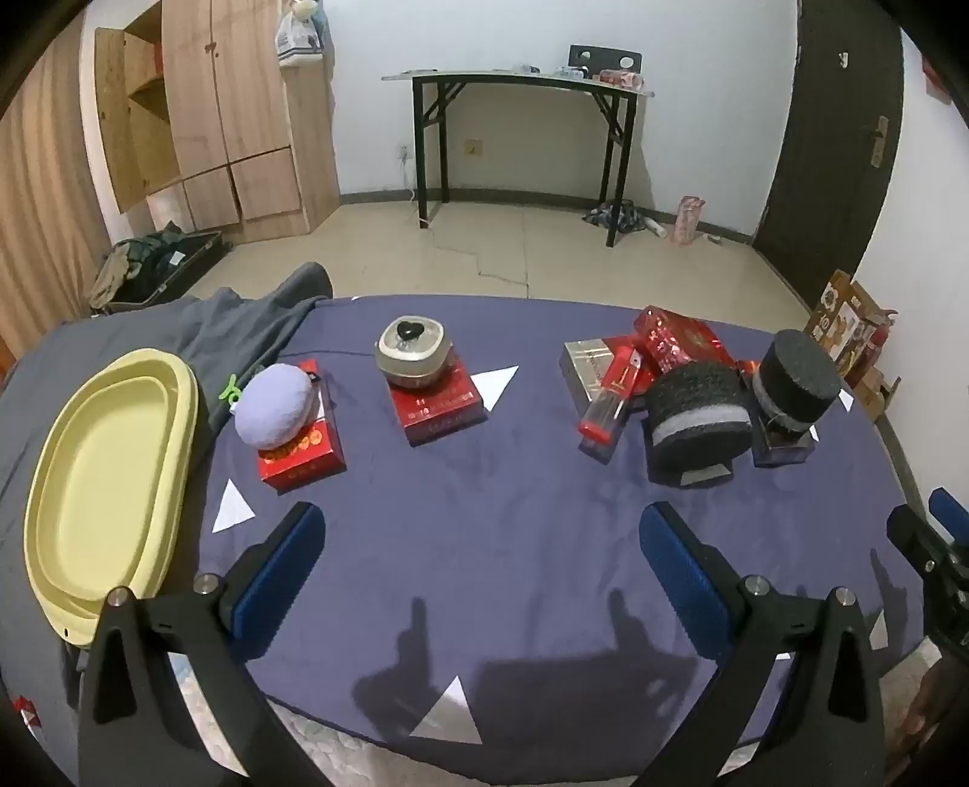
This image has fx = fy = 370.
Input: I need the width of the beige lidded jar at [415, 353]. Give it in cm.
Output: 4.4 centimeters
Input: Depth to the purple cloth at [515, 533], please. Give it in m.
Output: 0.203 meters
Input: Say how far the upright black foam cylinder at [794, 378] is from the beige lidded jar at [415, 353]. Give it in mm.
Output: 254 millimeters
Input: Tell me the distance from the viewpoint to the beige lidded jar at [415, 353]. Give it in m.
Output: 0.216 meters
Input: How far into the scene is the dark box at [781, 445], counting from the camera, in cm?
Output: 20.8 centimeters
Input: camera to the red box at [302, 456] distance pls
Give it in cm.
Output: 19.0 centimeters
